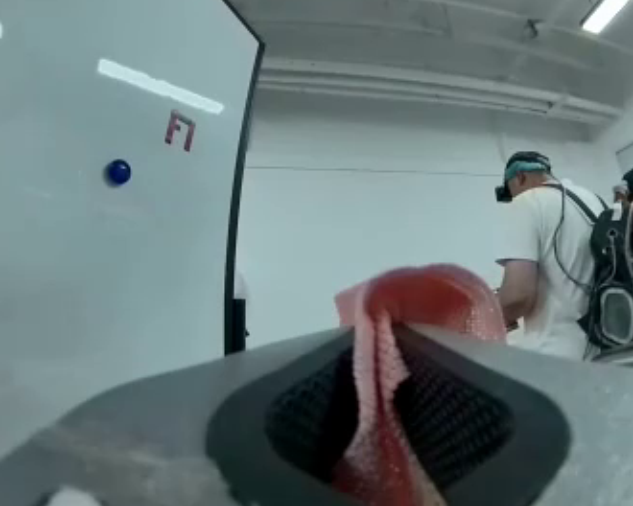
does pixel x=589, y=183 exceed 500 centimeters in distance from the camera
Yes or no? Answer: no
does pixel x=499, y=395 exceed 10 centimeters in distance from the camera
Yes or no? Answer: no
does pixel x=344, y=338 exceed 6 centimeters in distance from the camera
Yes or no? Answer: yes
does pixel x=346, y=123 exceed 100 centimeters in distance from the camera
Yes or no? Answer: yes
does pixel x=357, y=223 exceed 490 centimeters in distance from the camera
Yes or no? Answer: no
